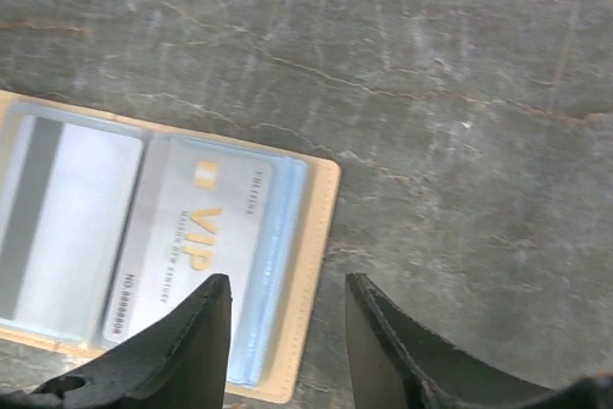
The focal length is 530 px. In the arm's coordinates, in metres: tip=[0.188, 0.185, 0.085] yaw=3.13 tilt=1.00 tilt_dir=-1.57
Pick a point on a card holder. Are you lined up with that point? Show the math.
Card holder: pixel (106, 206)
Spot straight below the gripper: (292, 284)
Error right in the picture ≈ -0.077 m
Error up in the picture ≈ 0.032 m
Picture right, in the arm's axes = (cos(yaw), sin(yaw)) = (cos(3.13), sin(3.13)) = (-1.000, 0.012)
Picture up, in the arm's axes = (-sin(yaw), cos(yaw)) = (-0.012, -1.000)
Move = error right × picture right + error up × picture up = -0.077 × (-1.000, 0.012) + 0.032 × (-0.012, -1.000) = (0.077, -0.033) m
Target = tip + move = (0.188, 0.185) + (0.077, -0.033) = (0.265, 0.152) m
Distance to move = √(0.077² + (-0.033)²) = 0.084 m
Lined up (within 0.02 m)? 0.084 ≥ 0.02, so no
